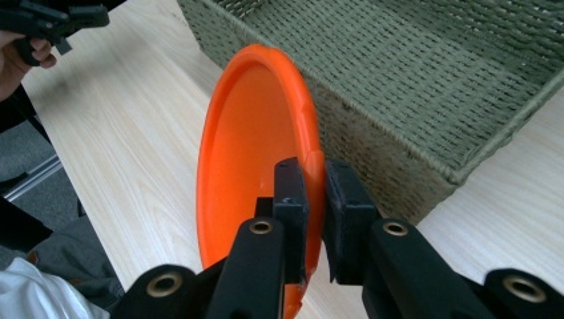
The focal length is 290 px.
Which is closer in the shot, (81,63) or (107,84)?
(107,84)

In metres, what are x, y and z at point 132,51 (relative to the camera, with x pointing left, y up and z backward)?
(0.243, 0.177, -0.468)

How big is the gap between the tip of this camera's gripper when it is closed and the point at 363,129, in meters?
0.119

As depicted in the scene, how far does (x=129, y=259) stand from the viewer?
1.018 ft

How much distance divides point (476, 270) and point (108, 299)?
1.431 feet

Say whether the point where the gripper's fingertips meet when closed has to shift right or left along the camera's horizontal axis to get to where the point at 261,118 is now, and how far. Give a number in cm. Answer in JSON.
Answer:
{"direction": "left", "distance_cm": 2.2}

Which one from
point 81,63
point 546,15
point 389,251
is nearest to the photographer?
point 389,251

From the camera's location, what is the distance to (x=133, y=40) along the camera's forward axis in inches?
18.93

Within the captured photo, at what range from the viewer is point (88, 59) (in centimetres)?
48.0

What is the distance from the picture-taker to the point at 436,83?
34.0 centimetres

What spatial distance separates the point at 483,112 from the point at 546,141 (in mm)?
62

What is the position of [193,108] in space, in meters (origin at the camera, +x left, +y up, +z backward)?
(0.119, 0.069, -0.390)

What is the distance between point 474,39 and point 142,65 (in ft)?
1.527

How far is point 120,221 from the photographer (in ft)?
1.092

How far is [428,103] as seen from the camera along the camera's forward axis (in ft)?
1.085

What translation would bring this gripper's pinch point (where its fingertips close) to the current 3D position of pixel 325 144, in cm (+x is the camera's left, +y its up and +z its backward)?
(-3.5, 2.2, -17.7)

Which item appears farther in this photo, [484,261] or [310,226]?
[484,261]

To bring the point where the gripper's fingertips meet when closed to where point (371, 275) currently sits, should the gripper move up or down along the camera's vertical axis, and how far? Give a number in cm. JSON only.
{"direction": "down", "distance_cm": 2.1}

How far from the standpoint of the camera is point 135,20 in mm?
506

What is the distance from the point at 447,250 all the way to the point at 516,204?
0.081 meters

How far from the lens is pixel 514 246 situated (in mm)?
254

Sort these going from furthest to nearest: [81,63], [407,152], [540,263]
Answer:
1. [81,63]
2. [540,263]
3. [407,152]

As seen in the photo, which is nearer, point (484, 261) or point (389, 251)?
point (389, 251)

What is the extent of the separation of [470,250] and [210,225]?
0.757 ft

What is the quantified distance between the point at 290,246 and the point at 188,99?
0.365 m

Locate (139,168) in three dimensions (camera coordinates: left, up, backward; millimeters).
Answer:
(179, -11, -362)

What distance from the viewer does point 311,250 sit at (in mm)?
88
